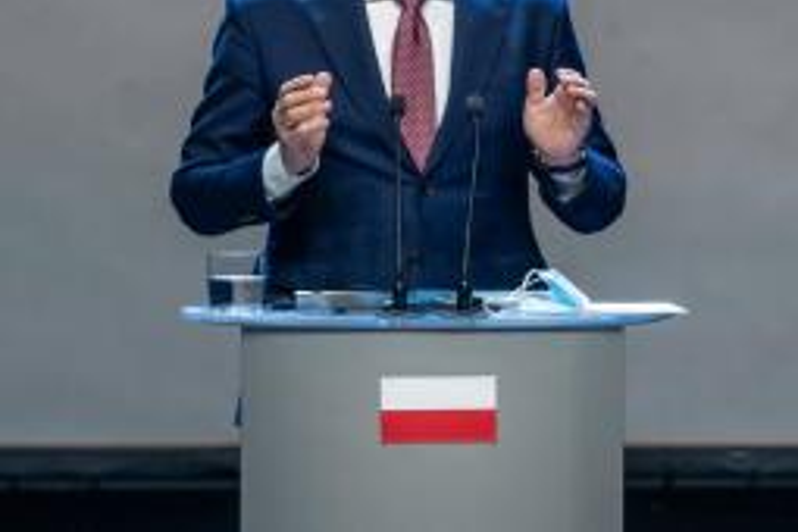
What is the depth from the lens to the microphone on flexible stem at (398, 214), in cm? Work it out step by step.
Edge pixels: (398, 93), (398, 311)
True size parallel to the image plane ~ 31.9 cm
Size in the image = 311 - 93 = 218 px
Focal length ~ 6240 px
Distance from the camera = focal length * true size / size in the image = 6240 * 31.9 / 218 = 913.1 cm
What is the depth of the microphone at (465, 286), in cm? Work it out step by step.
Edge pixels: (472, 95), (468, 311)
True size parallel to the image plane ~ 32.6 cm
Size in the image = sqrt((472 - 468)**2 + (311 - 95)**2) = 216 px
Distance from the camera = focal length * true size / size in the image = 6240 * 32.6 / 216 = 941.8 cm
